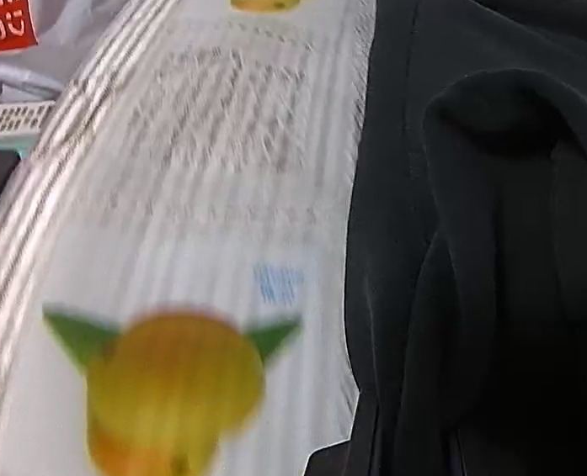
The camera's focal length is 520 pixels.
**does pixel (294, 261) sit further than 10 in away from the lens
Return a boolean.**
False

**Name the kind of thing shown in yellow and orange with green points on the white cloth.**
A printed picture of fruit with leaves

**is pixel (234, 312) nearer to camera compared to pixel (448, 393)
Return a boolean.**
False

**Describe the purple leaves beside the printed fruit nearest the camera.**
The leaves are green, not purple.

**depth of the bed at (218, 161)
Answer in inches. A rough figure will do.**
About 8 in.

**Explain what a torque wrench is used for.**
A torque wrench is used to tighten bolts or nuts to a specific torque.

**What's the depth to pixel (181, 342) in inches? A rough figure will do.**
About 6 in.

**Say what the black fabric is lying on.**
The black fabric is lying on a white ribbed cloth with fruit pictures.

